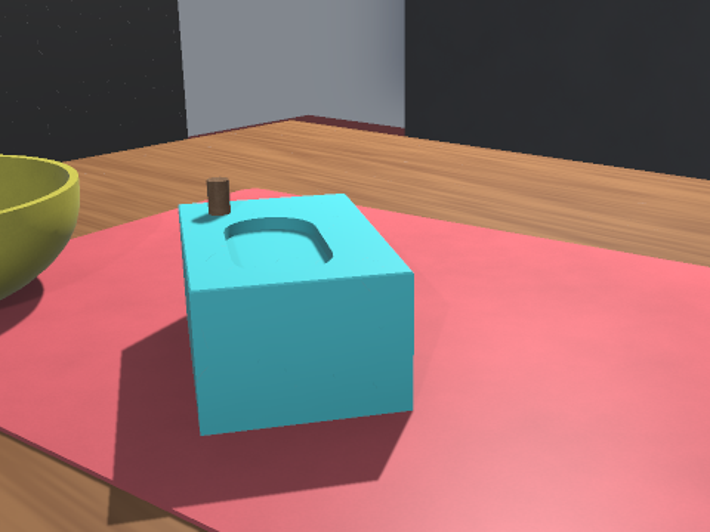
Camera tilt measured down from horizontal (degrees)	19
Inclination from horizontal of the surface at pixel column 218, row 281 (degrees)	1
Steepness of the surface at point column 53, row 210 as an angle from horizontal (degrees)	87
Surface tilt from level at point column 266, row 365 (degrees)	90
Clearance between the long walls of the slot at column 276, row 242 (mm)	30
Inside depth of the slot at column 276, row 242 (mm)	4
